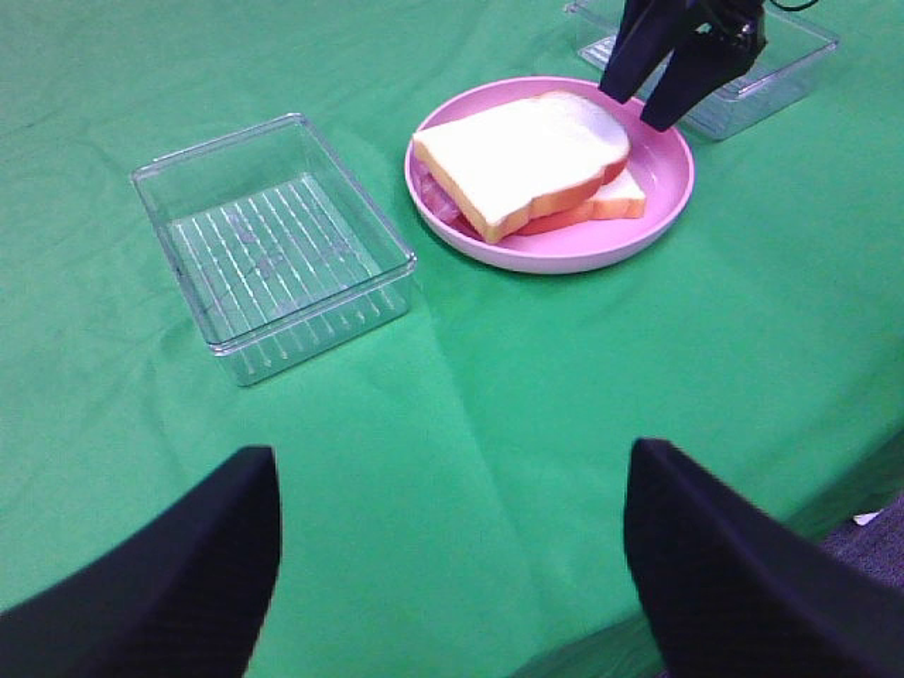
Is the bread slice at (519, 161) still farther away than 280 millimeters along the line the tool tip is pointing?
yes
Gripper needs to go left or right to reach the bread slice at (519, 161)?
right
